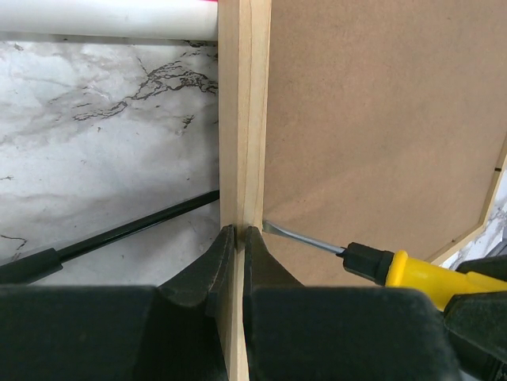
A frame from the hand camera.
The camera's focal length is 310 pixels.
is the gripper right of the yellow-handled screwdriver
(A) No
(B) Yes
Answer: A
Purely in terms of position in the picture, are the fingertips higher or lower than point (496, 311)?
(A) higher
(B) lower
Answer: A
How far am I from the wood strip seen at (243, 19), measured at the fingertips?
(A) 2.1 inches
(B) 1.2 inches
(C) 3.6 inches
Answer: C
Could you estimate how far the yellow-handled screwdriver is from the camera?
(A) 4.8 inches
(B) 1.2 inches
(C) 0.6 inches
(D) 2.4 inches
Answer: A
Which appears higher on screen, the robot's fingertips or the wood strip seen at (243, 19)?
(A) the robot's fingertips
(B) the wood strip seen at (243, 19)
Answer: B
